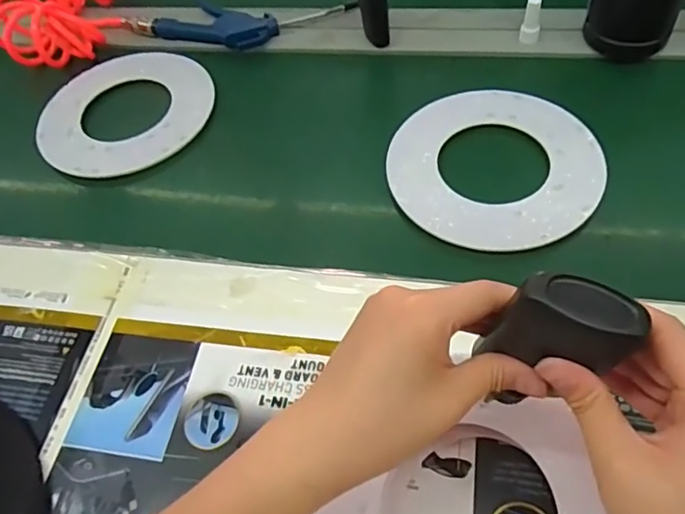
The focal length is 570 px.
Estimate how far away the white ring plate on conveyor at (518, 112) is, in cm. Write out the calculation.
Endpoints: (385, 170), (607, 170)
Real span ~ 20.7 cm
Span in the image = 607 - 385 = 222 px
Depth = focal length * real span / span in the image = 570 * 20.7 / 222 = 53.1 cm
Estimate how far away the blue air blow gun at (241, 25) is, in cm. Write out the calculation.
Endpoints: (124, 22), (357, 3)
Real span ~ 28.4 cm
Span in the image = sqrt((357 - 124)**2 + (22 - 3)**2) = 234 px
Depth = focal length * real span / span in the image = 570 * 28.4 / 234 = 69.2 cm
